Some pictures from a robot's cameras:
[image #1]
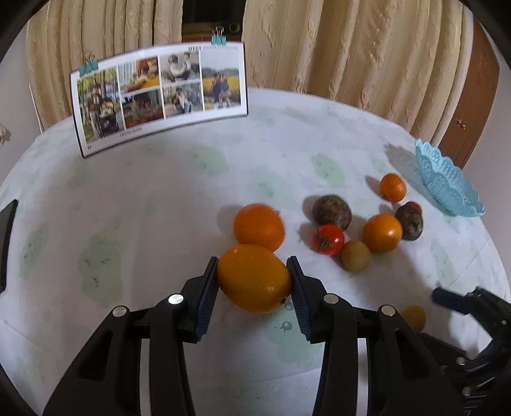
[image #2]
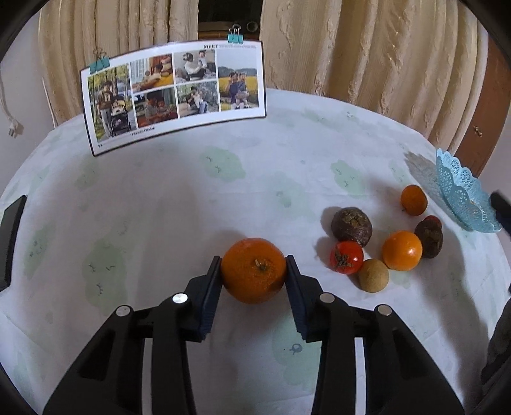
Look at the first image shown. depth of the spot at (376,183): 24.0 centimetres
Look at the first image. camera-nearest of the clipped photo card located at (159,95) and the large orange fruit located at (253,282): the large orange fruit
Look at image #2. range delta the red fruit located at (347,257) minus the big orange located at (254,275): 3.0 centimetres
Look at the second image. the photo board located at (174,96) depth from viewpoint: 23.5 centimetres
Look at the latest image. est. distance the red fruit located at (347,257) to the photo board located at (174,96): 29.3 centimetres
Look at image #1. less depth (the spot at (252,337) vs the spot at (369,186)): the spot at (252,337)
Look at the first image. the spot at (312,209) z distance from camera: 19.0 centimetres
